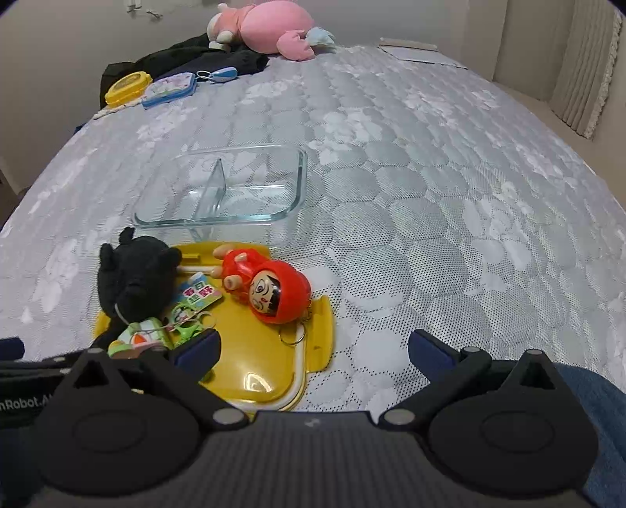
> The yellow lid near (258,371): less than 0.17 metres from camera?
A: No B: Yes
A
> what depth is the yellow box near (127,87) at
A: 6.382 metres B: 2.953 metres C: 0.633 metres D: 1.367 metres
C
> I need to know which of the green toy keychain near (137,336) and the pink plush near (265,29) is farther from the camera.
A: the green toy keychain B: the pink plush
B
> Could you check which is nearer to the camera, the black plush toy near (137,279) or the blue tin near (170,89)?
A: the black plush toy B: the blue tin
A
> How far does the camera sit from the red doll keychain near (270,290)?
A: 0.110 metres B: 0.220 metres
B
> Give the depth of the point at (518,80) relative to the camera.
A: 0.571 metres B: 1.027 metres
B
